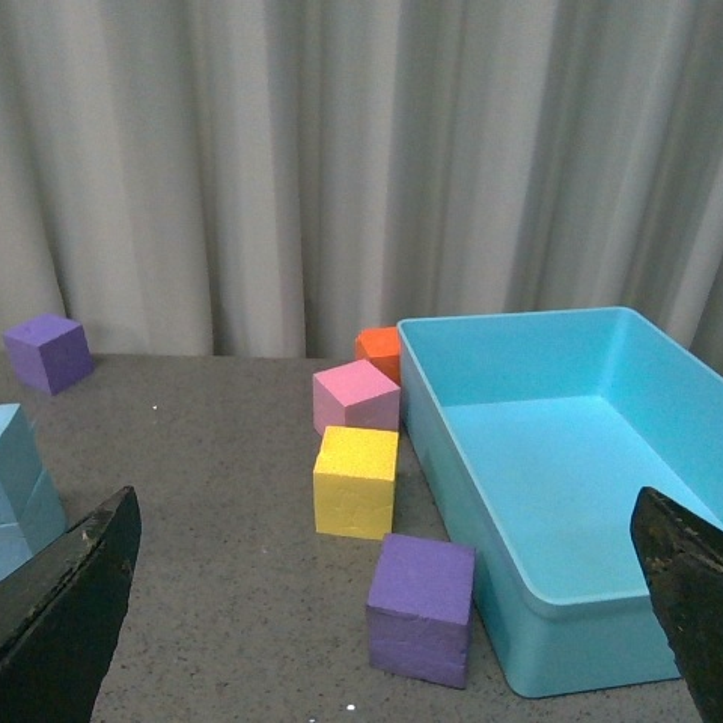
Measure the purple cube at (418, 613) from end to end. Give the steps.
Actual span ≈ 8.0 cm
Endpoints: (413, 677), (424, 540)
Span in pixels = √((424 − 413)² + (677 − 540)²) = 137 px
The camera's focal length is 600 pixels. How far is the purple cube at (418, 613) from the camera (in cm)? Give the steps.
Depth = focal length × actual span ÷ span in pixels = 600 × 8.0 ÷ 137 = 35.0 cm
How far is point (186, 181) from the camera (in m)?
0.633
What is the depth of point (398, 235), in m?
0.668
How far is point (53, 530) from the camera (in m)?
0.452
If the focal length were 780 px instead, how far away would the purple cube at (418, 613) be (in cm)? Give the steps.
Depth = focal length × actual span ÷ span in pixels = 780 × 8.0 ÷ 137 = 45.5 cm
